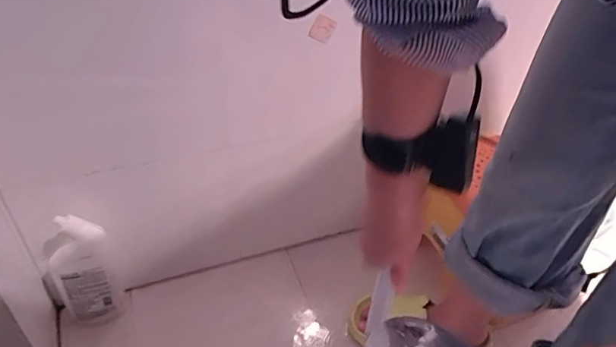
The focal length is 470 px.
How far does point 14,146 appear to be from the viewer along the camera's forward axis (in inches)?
26.08

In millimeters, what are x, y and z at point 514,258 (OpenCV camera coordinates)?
(271, 111, 614)

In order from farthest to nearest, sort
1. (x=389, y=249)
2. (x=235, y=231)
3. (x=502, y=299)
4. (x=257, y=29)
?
(x=235, y=231)
(x=257, y=29)
(x=502, y=299)
(x=389, y=249)

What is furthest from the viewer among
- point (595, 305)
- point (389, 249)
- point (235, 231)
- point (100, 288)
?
point (235, 231)

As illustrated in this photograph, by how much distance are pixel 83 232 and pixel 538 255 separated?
0.651 metres

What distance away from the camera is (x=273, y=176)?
0.869 meters

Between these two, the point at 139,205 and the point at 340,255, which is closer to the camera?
the point at 139,205

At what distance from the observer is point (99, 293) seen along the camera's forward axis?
82.2 cm

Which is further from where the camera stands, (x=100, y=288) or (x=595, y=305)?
(x=100, y=288)

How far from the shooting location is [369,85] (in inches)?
15.79

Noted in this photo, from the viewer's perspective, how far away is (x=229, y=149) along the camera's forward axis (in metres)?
0.793

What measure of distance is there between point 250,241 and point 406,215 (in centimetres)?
54.7

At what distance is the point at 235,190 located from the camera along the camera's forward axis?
2.780 feet

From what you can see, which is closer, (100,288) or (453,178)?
(453,178)

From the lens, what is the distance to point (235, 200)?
33.96 inches

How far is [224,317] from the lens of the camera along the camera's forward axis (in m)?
0.906

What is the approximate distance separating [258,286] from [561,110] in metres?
0.665

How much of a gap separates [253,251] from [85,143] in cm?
41.1

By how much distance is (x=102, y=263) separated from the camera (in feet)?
2.589

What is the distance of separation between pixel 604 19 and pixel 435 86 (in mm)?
196

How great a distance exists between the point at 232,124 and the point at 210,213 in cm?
18.2

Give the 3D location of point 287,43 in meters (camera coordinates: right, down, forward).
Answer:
(-0.034, -0.220, 0.784)

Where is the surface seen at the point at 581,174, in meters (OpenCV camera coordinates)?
(0.285, 0.001, 0.482)
